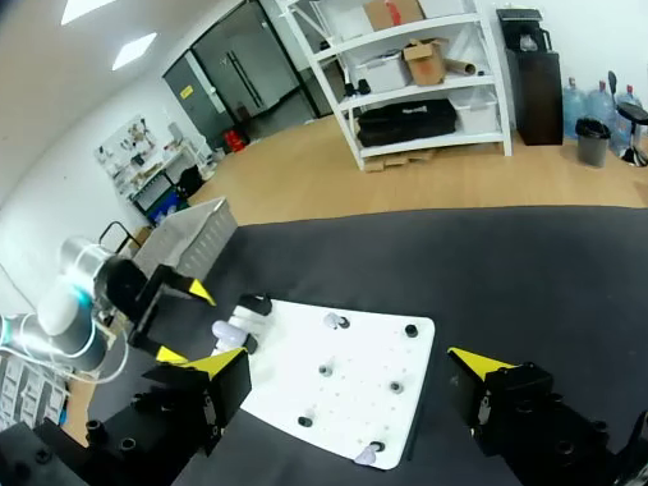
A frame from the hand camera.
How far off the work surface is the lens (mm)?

262

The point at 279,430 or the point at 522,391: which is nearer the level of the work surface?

point at 279,430

